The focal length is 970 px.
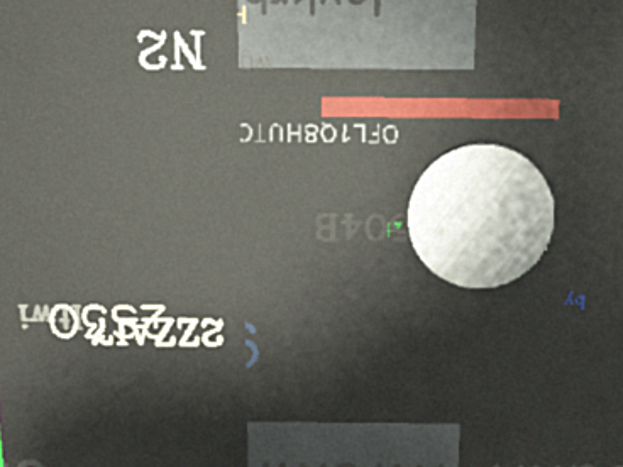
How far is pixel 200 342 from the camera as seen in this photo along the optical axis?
12.9 centimetres

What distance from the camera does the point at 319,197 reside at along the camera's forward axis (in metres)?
0.12

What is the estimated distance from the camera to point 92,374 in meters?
0.13

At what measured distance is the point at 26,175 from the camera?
0.413 ft

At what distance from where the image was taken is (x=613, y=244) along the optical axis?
4.87 inches

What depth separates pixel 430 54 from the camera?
12.0 centimetres

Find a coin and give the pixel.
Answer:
[479, 215]

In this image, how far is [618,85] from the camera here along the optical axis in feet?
0.39
